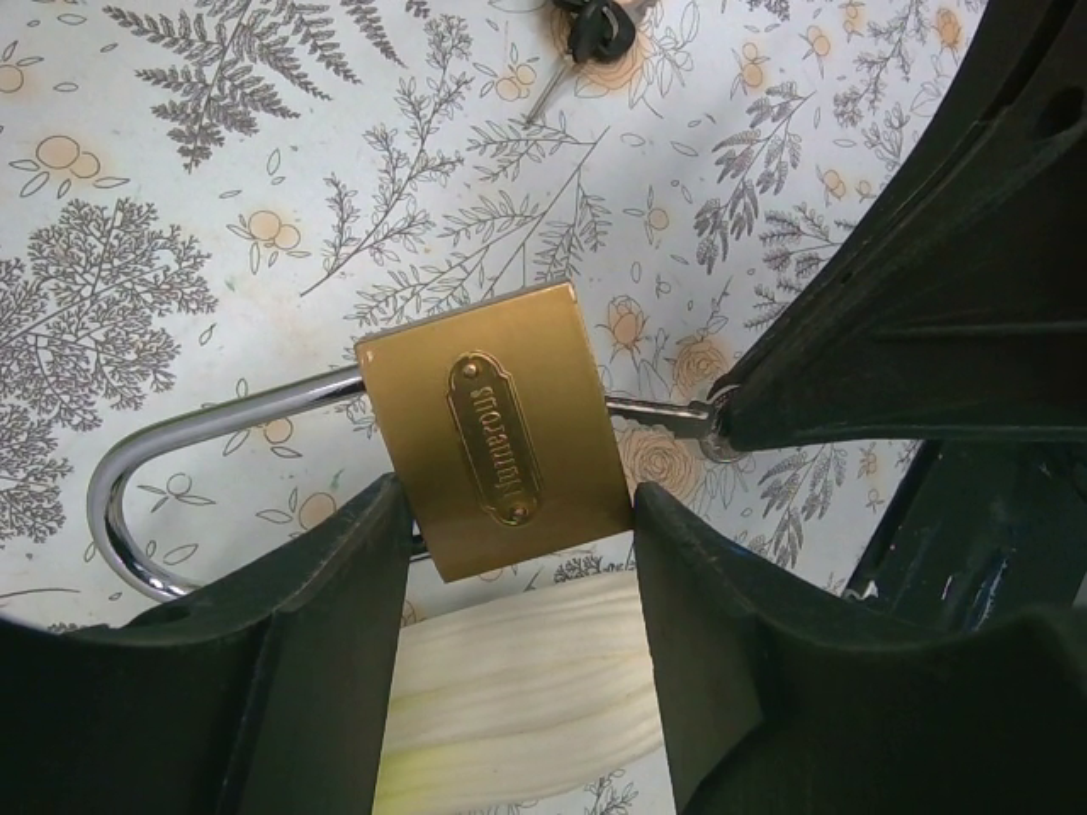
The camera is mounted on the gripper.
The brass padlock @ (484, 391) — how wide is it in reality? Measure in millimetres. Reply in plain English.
Measured across, the brass padlock @ (484, 391) comes to 45 millimetres.

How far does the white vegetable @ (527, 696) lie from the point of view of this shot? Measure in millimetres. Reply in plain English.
From the viewpoint of this photo, the white vegetable @ (527, 696) is 192 millimetres away.

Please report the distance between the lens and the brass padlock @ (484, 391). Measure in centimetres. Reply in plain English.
The range from the camera to the brass padlock @ (484, 391) is 13.2 centimetres.

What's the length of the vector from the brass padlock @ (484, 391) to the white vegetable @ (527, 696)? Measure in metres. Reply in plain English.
The distance separating the brass padlock @ (484, 391) and the white vegetable @ (527, 696) is roughly 0.106 metres.

